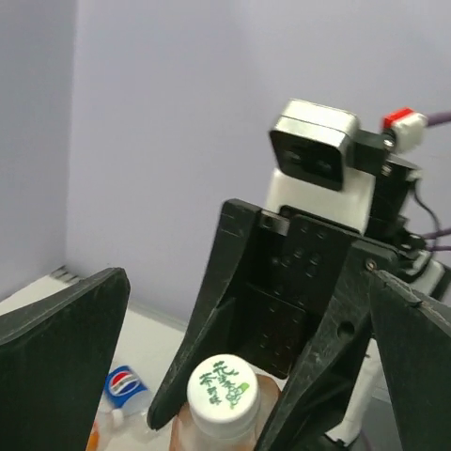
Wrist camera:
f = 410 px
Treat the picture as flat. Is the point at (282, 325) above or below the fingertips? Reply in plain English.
In the picture, the point at (282, 325) is below the fingertips.
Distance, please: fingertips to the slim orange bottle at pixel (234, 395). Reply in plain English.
Distance from the fingertips to the slim orange bottle at pixel (234, 395): 5.4 centimeters.
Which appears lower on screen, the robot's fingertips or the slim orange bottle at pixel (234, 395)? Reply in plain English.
In the camera image, the slim orange bottle at pixel (234, 395) appears lower than the robot's fingertips.
